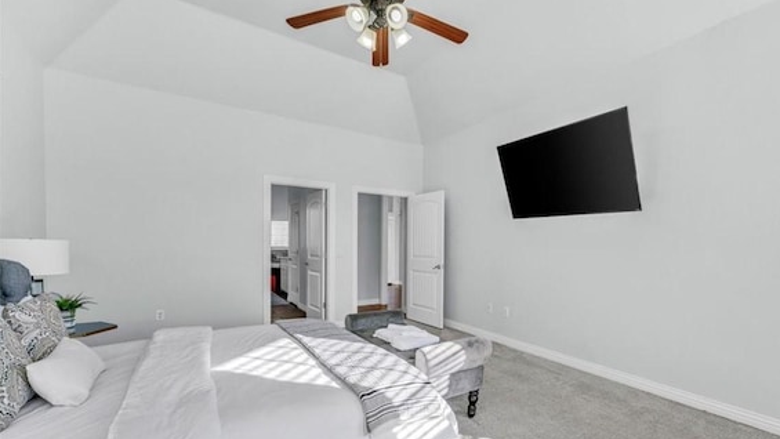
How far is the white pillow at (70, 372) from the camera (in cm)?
146.7
